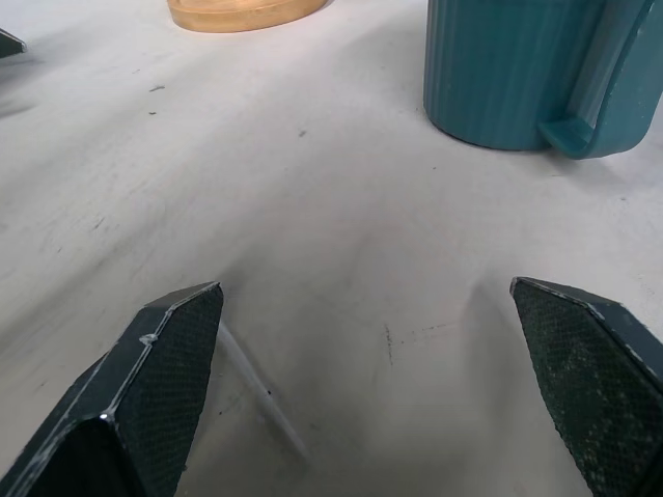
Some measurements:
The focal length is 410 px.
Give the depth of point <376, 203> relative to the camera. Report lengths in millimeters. ~142 mm.
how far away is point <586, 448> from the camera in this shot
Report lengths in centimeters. ~7.2 cm.
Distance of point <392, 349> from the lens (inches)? ~4.1 in.
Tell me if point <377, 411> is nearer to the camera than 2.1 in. No.
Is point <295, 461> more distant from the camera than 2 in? Yes.
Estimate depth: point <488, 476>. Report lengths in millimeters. ~84 mm.
